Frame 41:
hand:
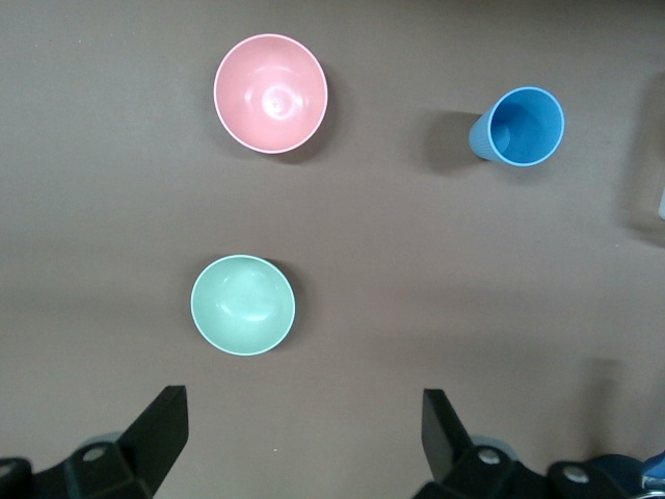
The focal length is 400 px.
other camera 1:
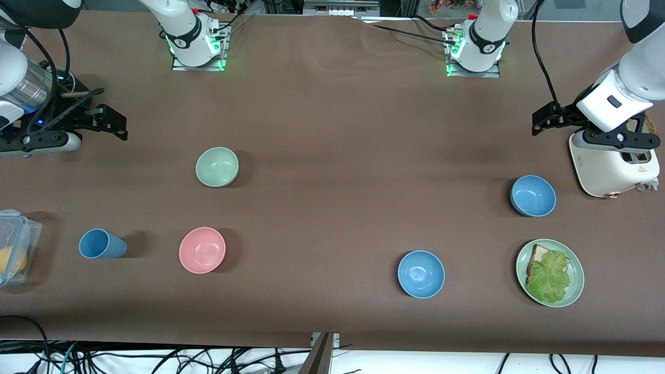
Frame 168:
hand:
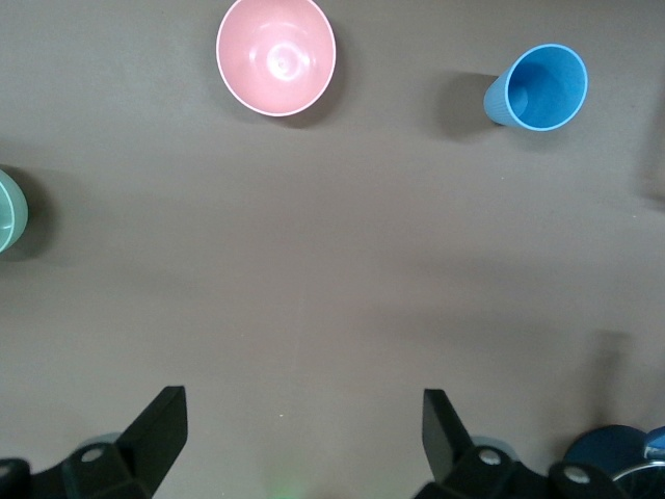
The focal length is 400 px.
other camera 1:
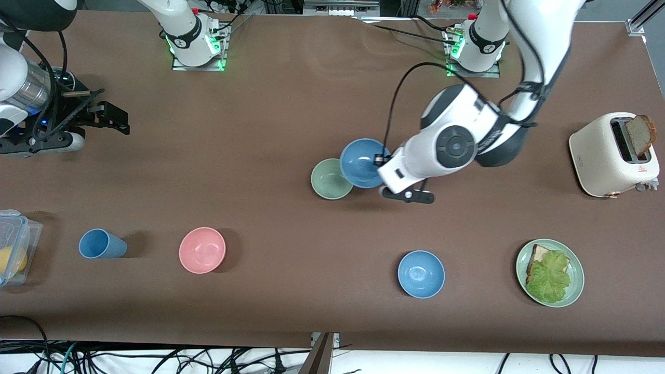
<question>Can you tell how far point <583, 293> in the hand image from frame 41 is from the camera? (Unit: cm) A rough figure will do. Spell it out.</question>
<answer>fifty-seven centimetres</answer>
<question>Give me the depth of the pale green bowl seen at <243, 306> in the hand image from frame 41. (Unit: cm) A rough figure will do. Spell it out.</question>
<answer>fifty-seven centimetres</answer>
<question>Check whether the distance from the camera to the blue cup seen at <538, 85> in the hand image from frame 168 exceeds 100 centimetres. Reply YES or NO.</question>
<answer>NO</answer>
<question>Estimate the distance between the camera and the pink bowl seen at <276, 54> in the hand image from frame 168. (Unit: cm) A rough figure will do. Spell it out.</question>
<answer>forty-nine centimetres</answer>
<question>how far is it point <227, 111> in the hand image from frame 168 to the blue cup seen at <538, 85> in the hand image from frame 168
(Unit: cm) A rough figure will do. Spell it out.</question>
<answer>thirty-eight centimetres</answer>
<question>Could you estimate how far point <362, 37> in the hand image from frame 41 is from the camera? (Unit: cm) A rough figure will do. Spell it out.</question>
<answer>fifty-one centimetres</answer>
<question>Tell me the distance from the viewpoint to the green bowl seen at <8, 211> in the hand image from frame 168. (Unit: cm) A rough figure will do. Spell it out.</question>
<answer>fifty-three centimetres</answer>
